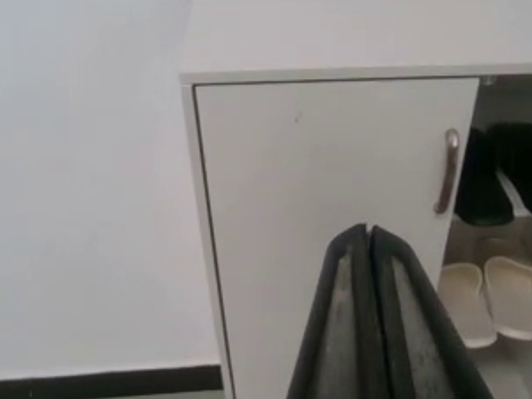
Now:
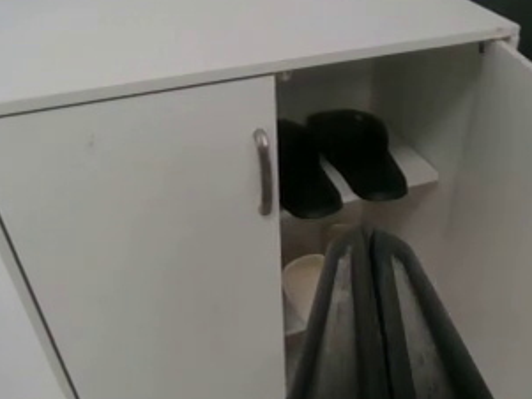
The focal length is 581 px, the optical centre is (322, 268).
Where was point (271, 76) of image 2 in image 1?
[476, 79]
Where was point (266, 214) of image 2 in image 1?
[440, 212]
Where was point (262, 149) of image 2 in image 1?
[451, 149]
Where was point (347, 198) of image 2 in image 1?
[519, 212]
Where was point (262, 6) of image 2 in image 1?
[474, 9]
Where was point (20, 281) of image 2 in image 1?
[209, 234]
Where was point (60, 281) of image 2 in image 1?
[242, 241]
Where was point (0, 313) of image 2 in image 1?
[170, 263]
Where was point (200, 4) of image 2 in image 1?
[413, 2]
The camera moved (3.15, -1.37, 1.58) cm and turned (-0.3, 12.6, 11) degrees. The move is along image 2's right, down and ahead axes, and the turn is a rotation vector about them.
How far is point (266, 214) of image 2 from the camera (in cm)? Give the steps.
In image 1: (440, 212)
Lens distortion: small
With the camera's turn undone = (440, 212) rotated by (0.3, -12.6, -11) degrees = (299, 201)
Disparity in x = 299 - 266 = 33 px
Pixels from centre = 299 - 322 = -23 px
Depth = (focal length * move right - pixels from centre * move ahead) / disparity = (581 * 3.15 - (-23) * 1.58) / 33 = (1830.15 - (-36.34)) / 33 = 1866.49 / 33 = 56.6 cm
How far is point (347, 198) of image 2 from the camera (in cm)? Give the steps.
In image 1: (519, 212)
Lens distortion: small
With the camera's turn undone = (519, 212) rotated by (0.3, -12.6, -11) degrees = (372, 189)
Disparity in x = 372 - 347 = 25 px
Pixels from centre = 372 - 322 = 50 px
Depth = (focal length * move right - pixels from centre * move ahead) / disparity = (581 * 3.15 - 50 * 1.58) / 25 = (1830.15 - 79) / 25 = 1751.15 / 25 = 70.0 cm
